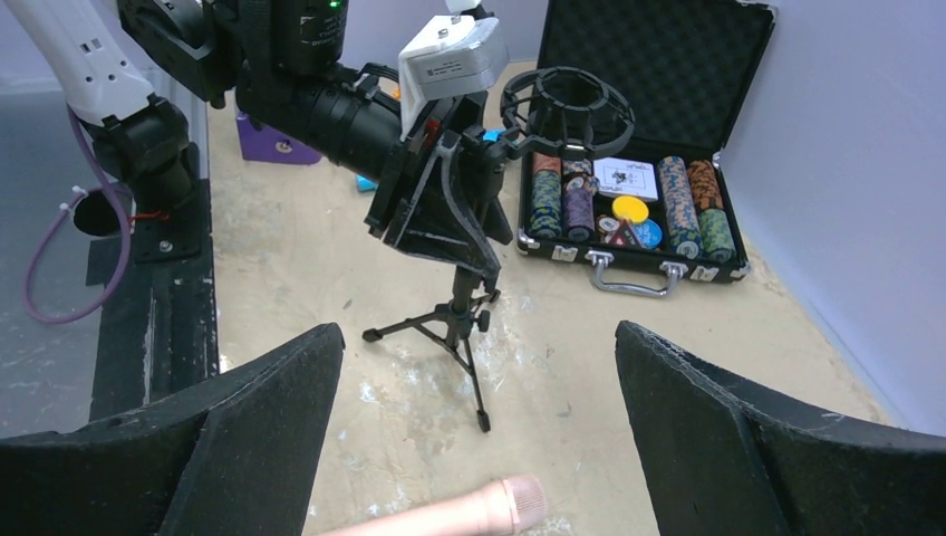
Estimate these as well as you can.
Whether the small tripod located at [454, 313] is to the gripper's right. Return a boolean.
false
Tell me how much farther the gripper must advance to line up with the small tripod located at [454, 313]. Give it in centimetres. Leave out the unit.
20.7
